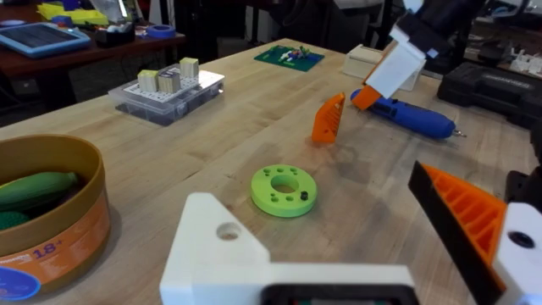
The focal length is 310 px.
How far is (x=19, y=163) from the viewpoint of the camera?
1.019ft

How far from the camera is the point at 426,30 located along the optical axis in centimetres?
35.2

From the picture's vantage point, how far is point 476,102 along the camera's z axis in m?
0.707

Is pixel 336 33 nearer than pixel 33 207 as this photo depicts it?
No

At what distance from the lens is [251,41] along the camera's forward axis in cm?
271.3

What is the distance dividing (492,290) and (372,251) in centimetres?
26.6

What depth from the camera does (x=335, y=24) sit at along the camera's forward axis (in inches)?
63.54

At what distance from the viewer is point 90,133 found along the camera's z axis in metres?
0.497

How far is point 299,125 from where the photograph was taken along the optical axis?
0.578m

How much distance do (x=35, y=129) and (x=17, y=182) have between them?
0.260m

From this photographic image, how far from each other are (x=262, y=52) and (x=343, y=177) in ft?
1.925

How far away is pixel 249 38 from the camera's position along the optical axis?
2721 millimetres

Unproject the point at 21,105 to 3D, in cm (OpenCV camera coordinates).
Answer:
(-153.2, -31.1, 191.1)

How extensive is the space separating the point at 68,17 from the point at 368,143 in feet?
3.844

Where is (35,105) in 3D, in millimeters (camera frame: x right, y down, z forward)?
(-1493, -322, 1978)

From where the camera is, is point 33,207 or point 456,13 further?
point 456,13

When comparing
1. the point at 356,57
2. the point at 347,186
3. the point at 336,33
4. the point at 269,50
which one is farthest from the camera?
the point at 336,33

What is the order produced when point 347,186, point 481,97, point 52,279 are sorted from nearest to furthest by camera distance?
point 52,279
point 347,186
point 481,97

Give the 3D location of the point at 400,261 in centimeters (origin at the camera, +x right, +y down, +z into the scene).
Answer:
(14.9, 11.9, 34.6)

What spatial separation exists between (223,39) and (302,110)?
2250 mm

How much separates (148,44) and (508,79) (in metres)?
1.131

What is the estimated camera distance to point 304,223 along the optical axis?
0.381 m

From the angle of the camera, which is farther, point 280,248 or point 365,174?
point 365,174
